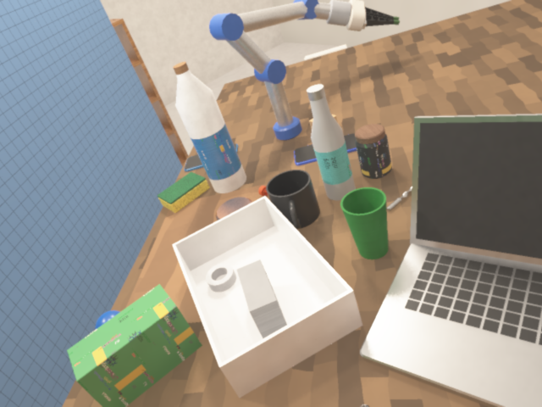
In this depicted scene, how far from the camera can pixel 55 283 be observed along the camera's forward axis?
1095 millimetres

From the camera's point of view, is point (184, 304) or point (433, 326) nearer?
point (433, 326)

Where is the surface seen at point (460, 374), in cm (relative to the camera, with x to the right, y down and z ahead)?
(21.9, 19.8, 48.9)

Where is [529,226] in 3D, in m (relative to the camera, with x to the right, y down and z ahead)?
(0.344, 0.031, 0.570)

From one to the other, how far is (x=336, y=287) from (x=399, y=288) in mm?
92

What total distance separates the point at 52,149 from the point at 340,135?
879 millimetres

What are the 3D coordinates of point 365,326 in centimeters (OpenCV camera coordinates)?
(13.3, 17.4, 58.9)

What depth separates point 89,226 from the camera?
4.154 ft

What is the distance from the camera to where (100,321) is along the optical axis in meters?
0.67

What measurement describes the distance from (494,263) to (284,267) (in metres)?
0.32

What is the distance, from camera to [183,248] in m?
0.76

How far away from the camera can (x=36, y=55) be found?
1.17 m

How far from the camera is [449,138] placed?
599 mm

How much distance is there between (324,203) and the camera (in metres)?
0.84

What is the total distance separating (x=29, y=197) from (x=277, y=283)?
772 millimetres

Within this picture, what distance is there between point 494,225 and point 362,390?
29.3cm

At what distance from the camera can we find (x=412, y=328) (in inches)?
21.73

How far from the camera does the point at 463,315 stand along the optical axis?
0.55 m

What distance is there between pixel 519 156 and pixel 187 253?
0.55m
